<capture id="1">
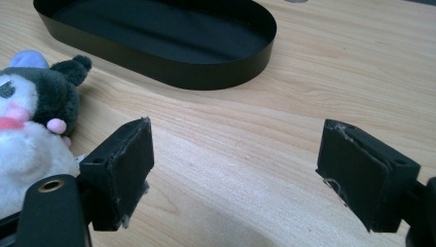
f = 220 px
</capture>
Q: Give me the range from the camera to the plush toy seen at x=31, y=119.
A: about 5.1 in
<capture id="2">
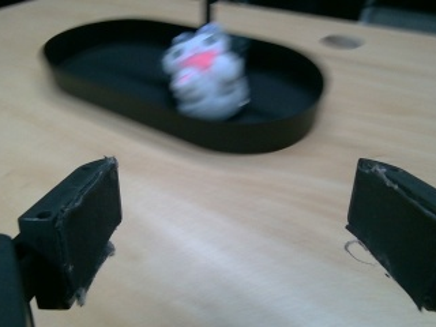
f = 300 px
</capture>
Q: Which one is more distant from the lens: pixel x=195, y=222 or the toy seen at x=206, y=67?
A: the toy seen at x=206, y=67
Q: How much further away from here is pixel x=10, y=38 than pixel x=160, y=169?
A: about 7.3 in
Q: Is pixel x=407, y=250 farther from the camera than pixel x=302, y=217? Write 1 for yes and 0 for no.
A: 0
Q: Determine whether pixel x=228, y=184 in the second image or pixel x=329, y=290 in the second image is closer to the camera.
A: pixel x=329, y=290 in the second image
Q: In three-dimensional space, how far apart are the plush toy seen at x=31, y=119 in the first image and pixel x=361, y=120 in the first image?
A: about 9.5 in
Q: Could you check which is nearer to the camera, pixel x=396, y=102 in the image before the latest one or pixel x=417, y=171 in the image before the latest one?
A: pixel x=417, y=171 in the image before the latest one
